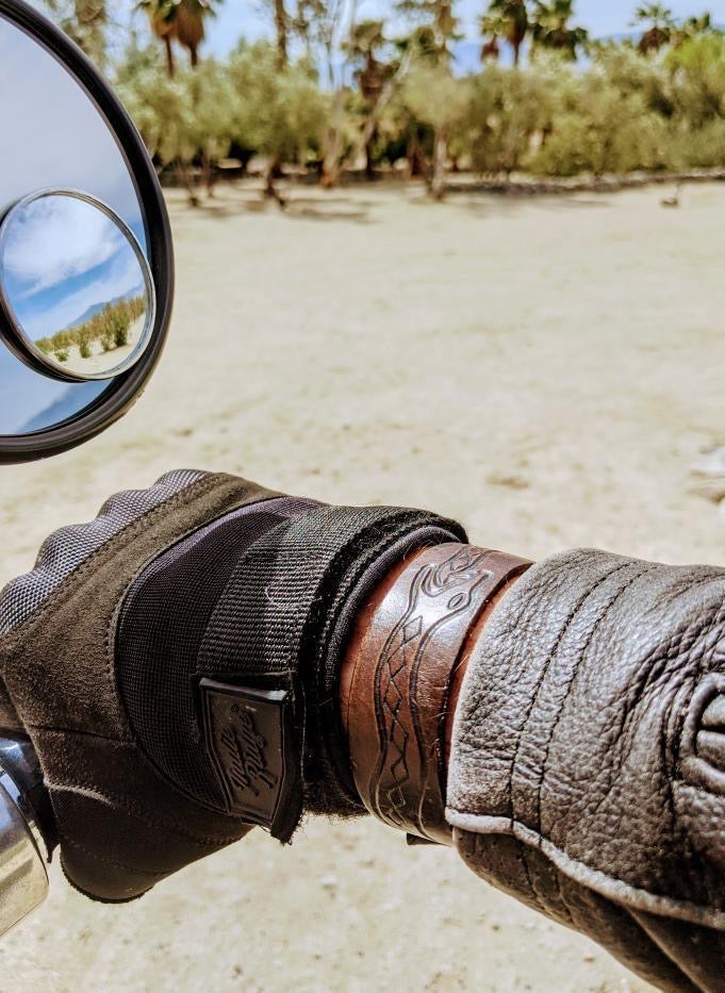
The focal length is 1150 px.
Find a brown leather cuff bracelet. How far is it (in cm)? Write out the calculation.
Location: (415, 680)
Endpoints: (383, 821), (449, 544)
Size in the image = sqrt((449 - 383)^2 + (821 - 544)^2) = 285 px
Real size: about 6.8 cm
Depth = focal length * real size / size in the image = 1150 * 6.8 / 285 = 27.4 cm
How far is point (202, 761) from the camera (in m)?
0.294
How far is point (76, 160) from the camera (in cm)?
30.4
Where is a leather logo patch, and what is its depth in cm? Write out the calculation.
Location: (247, 746)
Endpoints: (235, 687), (264, 826)
Size in the image = sqrt((264 - 235)^2 + (826 - 687)^2) = 142 px
Real size: about 3.5 cm
Depth = focal length * real size / size in the image = 1150 * 3.5 / 142 = 28.3 cm
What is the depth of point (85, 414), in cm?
30.8
